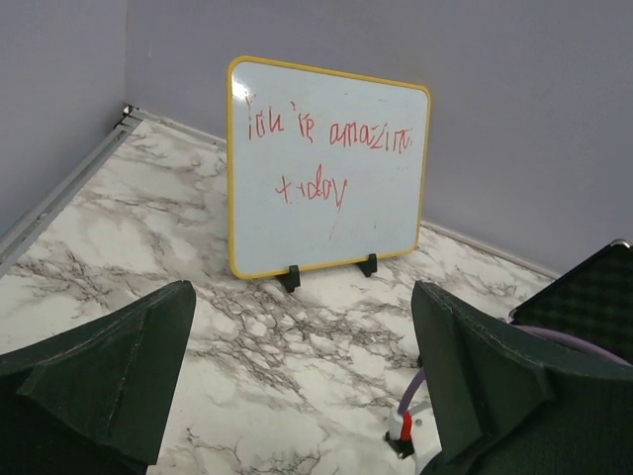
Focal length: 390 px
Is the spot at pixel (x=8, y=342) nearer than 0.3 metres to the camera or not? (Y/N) N
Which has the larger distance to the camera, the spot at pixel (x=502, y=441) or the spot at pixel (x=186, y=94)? the spot at pixel (x=186, y=94)
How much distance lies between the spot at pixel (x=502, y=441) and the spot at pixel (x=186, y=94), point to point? 0.746 metres
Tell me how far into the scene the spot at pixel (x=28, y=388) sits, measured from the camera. 0.064 metres
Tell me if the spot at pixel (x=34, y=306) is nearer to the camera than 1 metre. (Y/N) Y
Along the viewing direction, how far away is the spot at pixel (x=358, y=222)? 0.609 metres
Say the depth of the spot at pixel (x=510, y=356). 0.076 metres
